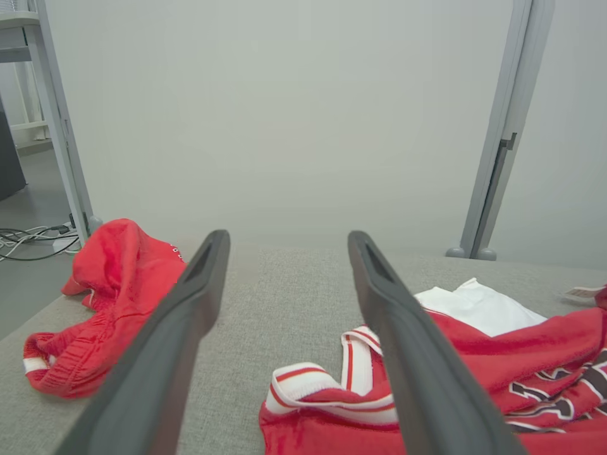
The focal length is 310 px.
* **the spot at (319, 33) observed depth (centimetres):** 59.3
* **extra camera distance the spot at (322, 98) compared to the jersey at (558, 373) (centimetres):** 41.1
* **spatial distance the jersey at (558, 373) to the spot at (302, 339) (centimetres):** 20.0
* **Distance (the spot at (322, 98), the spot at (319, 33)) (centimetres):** 12.0
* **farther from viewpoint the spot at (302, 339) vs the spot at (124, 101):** spot at (124, 101)
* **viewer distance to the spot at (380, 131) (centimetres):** 65.0
